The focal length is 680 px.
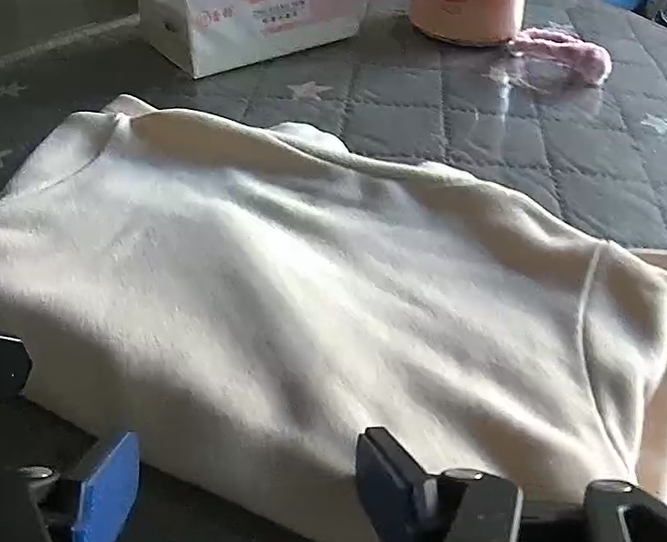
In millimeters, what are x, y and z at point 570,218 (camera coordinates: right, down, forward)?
(111, -24, 303)

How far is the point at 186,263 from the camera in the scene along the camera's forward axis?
234 millimetres

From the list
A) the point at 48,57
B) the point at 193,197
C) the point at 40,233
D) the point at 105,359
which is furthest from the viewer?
the point at 48,57

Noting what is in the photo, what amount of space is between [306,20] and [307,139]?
155mm

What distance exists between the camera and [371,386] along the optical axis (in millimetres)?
196

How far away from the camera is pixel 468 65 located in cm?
42.6

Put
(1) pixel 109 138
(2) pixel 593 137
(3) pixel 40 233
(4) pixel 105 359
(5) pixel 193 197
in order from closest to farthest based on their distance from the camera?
(4) pixel 105 359
(3) pixel 40 233
(5) pixel 193 197
(1) pixel 109 138
(2) pixel 593 137

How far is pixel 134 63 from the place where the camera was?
16.45 inches

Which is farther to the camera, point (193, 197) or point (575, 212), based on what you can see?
point (575, 212)

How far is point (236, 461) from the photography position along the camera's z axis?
18.1 cm

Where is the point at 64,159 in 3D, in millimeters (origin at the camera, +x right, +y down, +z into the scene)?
(-121, -51, 288)

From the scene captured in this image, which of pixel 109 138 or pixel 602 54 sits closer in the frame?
pixel 109 138

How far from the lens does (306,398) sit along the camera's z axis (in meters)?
0.190

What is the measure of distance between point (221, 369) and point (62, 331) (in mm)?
55

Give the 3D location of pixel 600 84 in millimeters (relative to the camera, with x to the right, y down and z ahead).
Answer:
(180, -122, 418)

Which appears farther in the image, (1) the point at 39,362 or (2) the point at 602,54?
(2) the point at 602,54

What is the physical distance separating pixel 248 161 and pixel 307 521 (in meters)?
0.165

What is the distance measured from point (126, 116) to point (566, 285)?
8.38 inches

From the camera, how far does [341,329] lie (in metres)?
0.212

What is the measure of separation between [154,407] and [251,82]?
25.5cm

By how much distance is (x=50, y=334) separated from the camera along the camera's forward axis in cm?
20.5

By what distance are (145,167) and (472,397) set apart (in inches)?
6.87

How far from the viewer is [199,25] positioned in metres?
0.373
